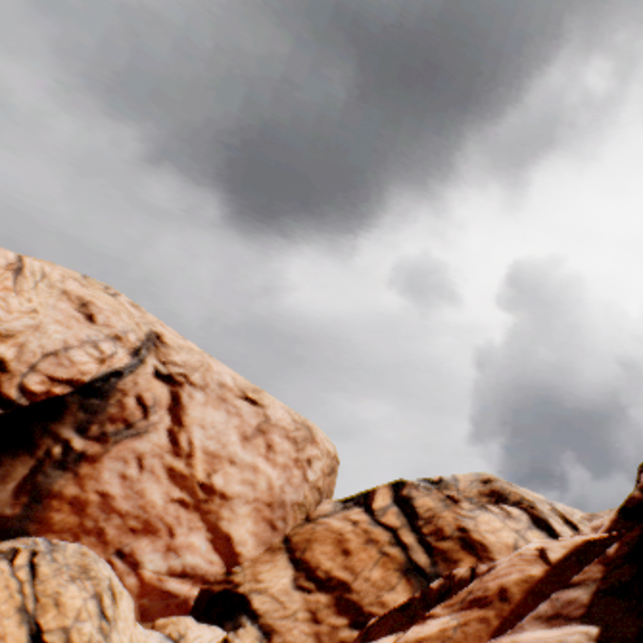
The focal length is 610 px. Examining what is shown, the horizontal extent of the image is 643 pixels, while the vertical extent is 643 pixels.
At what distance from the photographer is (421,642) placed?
12.9m

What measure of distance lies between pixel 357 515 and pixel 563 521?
1448 centimetres

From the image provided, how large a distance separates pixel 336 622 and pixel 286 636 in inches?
97.3

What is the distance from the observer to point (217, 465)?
3692 cm

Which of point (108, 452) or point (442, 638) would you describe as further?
point (108, 452)

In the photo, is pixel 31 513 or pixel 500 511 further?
pixel 500 511

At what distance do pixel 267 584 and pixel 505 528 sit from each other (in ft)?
44.7

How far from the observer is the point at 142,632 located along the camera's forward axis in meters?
25.5

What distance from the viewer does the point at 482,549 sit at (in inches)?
1311

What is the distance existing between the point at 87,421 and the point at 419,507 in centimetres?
1925

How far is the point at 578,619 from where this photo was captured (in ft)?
31.7

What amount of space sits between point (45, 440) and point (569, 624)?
2962cm

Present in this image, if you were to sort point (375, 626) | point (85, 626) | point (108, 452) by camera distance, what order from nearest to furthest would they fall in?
point (375, 626)
point (85, 626)
point (108, 452)

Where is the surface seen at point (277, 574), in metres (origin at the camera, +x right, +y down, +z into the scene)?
(-2.02, 13.47, 33.85)

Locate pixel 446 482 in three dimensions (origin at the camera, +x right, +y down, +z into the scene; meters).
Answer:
(9.64, 12.14, 45.51)

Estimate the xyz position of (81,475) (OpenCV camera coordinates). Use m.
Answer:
(-11.62, 7.69, 33.54)

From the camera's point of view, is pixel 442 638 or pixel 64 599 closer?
pixel 442 638

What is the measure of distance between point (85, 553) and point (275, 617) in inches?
452

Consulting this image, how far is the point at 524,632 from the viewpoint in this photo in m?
10.0

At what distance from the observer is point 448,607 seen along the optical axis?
14197mm

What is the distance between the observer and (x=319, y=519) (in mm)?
38284

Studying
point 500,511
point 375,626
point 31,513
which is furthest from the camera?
point 500,511

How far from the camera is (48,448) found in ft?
110
